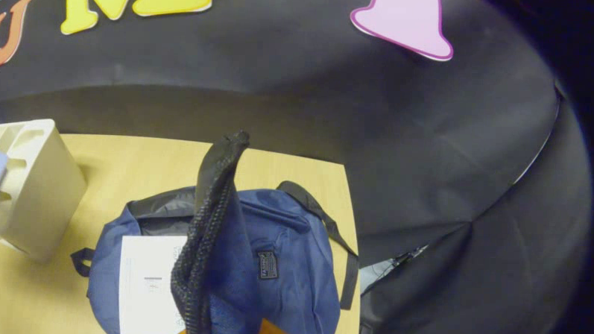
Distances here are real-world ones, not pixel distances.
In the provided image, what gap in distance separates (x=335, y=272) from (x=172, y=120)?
0.510 metres

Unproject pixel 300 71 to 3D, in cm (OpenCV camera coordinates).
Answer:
(1.8, -19.1, 40.6)

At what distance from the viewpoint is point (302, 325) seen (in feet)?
0.955

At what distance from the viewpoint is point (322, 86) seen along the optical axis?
1.416 ft

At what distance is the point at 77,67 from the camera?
0.345m

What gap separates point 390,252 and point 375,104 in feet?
2.156

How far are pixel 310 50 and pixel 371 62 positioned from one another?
0.340ft

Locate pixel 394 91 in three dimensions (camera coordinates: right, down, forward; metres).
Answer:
(0.191, -0.170, 0.426)

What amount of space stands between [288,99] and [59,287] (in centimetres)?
60.0

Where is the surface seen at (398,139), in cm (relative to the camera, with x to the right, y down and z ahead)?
(22.9, -8.2, 52.1)

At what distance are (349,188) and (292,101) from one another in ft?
1.070

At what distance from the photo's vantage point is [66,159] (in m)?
0.318

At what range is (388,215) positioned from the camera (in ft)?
2.339

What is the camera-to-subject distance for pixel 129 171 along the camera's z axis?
1.532 ft

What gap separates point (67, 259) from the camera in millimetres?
278

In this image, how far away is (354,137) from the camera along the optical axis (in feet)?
1.790

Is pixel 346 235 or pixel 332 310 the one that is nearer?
pixel 332 310

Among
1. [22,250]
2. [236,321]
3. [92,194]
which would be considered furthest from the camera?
[92,194]

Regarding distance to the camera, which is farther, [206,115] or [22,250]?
[206,115]

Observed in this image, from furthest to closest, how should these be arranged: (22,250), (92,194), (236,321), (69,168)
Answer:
(92,194) → (69,168) → (22,250) → (236,321)

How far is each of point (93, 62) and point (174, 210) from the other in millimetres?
414

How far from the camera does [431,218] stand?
0.661 metres

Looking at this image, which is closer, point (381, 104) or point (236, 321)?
point (236, 321)
